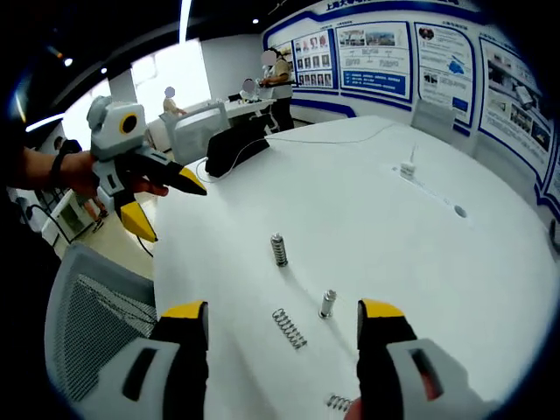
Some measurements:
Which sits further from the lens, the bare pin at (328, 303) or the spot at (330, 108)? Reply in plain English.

Of the spot at (330, 108) and the bare pin at (328, 303), the one with the larger depth is the spot at (330, 108).

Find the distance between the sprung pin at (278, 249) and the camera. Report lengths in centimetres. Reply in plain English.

The sprung pin at (278, 249) sits 22.7 centimetres from the camera.

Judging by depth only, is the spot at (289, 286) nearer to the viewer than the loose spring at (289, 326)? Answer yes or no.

No.

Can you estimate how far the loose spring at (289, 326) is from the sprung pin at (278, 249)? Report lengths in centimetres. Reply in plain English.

From the sprung pin at (278, 249) to the loose spring at (289, 326) it is 9.6 centimetres.

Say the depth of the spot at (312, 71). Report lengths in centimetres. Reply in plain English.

The scene depth at the spot at (312, 71) is 243.0 centimetres.

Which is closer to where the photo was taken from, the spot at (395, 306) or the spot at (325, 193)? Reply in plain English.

Between the spot at (395, 306) and the spot at (325, 193), the one closer to the camera is the spot at (395, 306).

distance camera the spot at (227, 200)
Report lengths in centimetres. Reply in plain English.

Measured from the camera, the spot at (227, 200) is 39.1 centimetres away.

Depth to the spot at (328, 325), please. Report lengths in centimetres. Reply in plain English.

The spot at (328, 325) lies at roughly 18.2 centimetres from the camera.

